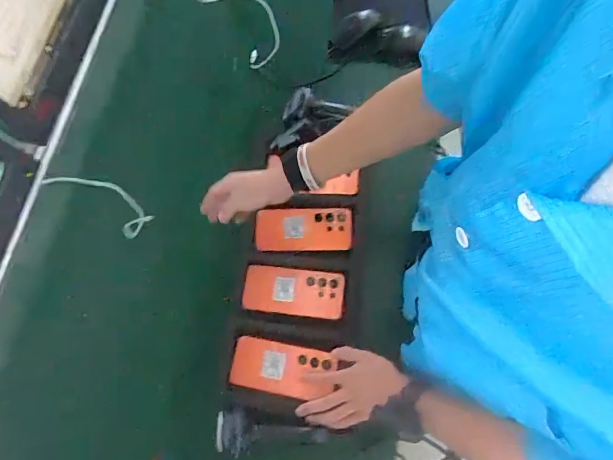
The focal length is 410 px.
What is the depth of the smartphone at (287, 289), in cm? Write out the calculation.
Edge pixels: (243, 287), (344, 297)
Physical span across the line of sight ≈ 17.2 cm
Span in pixels = √((344 − 243)² + (297 − 287)²) = 101 px
Distance from the camera = focal length × physical span ÷ span in pixels = 410 × 17.2 ÷ 101 = 69.8 cm
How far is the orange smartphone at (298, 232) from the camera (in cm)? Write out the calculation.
Edge pixels: (254, 230), (353, 229)
Physical span across the line of sight ≈ 17.5 cm
Span in pixels = √((353 − 254)² + (230 − 229)²) = 99 px
Distance from the camera = focal length × physical span ÷ span in pixels = 410 × 17.5 ÷ 99 = 72.5 cm
